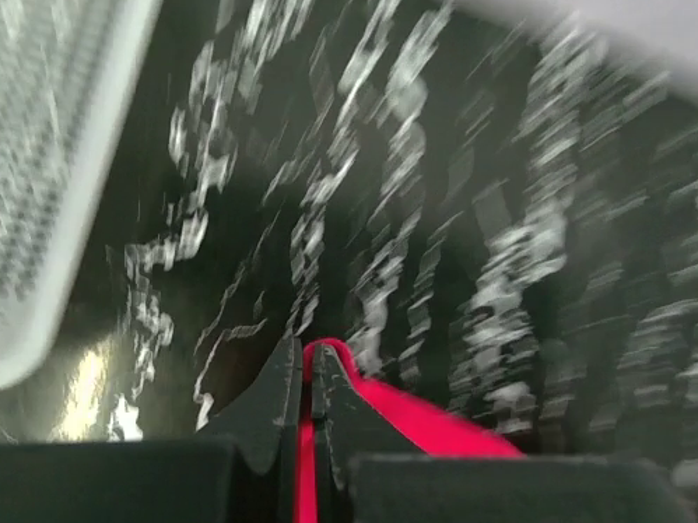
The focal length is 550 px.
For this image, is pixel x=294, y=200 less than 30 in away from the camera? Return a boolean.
True
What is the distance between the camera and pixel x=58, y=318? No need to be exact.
About 11 in.
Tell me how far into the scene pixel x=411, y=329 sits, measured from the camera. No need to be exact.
About 18 in.
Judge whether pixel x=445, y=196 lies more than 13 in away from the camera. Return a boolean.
True
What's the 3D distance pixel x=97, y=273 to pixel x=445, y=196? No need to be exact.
About 11 in.
